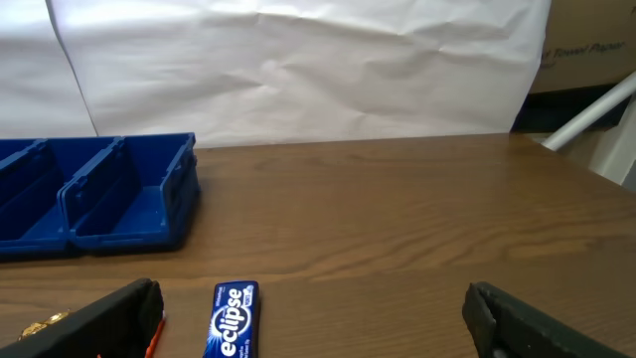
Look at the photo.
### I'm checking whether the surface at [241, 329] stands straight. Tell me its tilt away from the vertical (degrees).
Around 85°

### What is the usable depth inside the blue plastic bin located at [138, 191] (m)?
Around 0.08 m

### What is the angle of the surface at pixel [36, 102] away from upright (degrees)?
Around 1°

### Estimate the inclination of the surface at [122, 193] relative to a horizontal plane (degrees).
Around 89°

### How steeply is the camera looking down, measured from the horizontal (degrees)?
Around 29°

